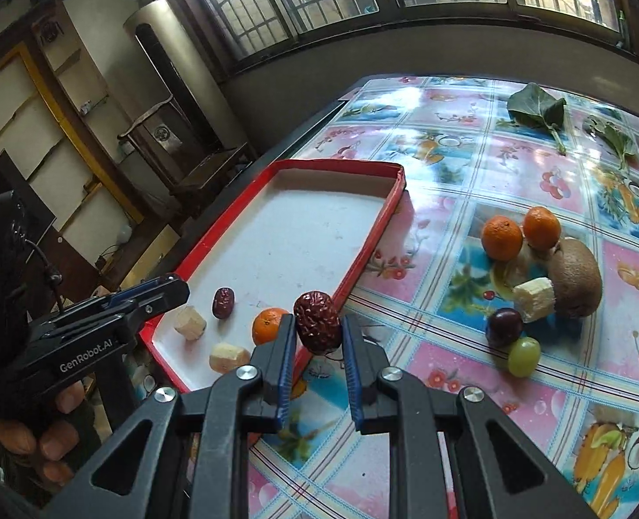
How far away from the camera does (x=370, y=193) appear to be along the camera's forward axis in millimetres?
291

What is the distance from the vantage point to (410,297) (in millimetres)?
201

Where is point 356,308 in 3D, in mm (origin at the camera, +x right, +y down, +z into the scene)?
(30, 39, 214)

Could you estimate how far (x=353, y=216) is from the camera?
0.277m

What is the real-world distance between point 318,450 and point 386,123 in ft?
1.446

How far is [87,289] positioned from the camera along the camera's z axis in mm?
1434

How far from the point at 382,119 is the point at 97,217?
197.2cm

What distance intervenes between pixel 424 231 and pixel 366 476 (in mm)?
207

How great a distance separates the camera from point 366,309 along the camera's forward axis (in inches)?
8.28

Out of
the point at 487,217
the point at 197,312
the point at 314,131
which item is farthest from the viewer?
the point at 314,131

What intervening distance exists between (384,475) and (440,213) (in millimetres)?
227

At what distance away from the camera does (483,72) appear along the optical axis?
801 millimetres

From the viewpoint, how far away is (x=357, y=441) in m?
0.147

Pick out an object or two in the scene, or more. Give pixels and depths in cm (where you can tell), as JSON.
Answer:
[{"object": "green grape", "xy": [524, 355], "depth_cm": 12.2}, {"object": "dark plum", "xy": [504, 326], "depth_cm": 13.7}, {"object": "wrinkled red date", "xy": [317, 320], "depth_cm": 10.8}, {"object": "pale chunk", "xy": [535, 298], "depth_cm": 13.5}, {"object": "flowered tablecloth", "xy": [473, 186], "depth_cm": 24.4}, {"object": "kiwi", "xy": [576, 277]}]

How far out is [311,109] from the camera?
4.899ft

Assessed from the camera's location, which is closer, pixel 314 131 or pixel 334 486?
pixel 334 486

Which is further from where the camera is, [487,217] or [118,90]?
[118,90]

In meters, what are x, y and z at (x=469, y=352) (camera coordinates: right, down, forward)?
(0.103, 0.064, 0.157)
